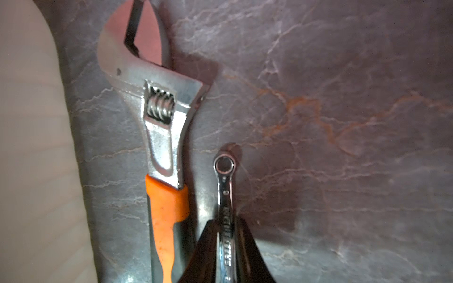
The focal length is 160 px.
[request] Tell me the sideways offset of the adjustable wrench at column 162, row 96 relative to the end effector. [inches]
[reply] 1.2 inches left
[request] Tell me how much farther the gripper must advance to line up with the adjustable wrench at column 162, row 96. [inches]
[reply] 0.6 inches
